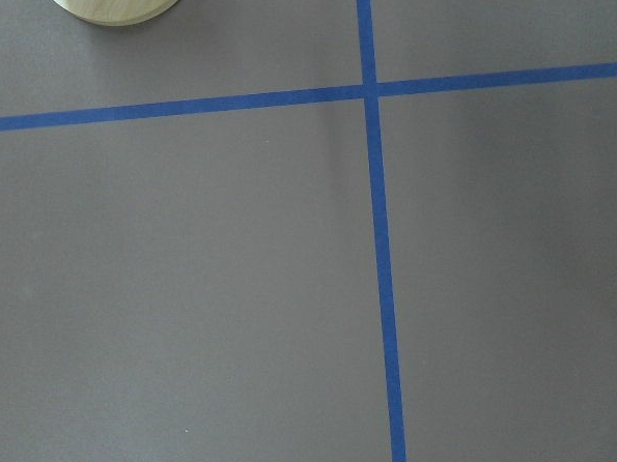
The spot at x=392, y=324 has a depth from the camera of 13.4 in.
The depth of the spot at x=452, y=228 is 13.3 in.
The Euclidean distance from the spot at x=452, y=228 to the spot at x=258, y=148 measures 5.8 in.
